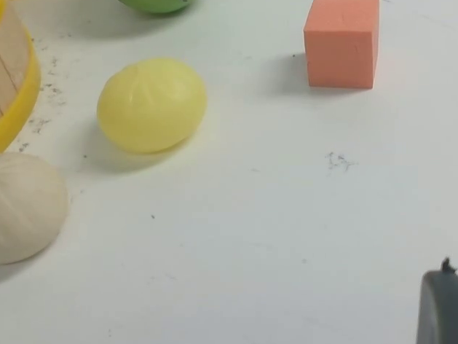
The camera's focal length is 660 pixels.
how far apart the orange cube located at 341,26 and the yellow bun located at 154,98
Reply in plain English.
3.8 inches
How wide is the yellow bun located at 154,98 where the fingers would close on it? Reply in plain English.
2.1 inches wide.
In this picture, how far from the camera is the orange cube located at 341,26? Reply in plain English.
Roughly 12.5 inches.
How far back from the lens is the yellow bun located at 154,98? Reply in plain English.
12.0 inches from the camera.
